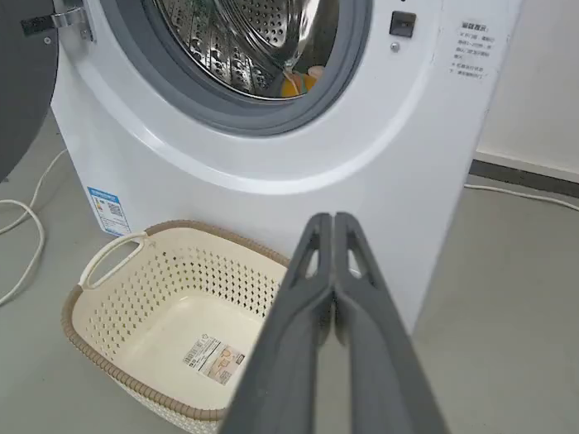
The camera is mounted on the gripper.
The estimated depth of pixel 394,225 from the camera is 50.1 centimetres.
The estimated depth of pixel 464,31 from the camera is 33.4 centimetres.
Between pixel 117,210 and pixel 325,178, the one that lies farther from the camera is pixel 117,210.
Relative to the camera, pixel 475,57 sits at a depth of 34.3 centimetres.
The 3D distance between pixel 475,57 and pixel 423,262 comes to 26.7 centimetres.
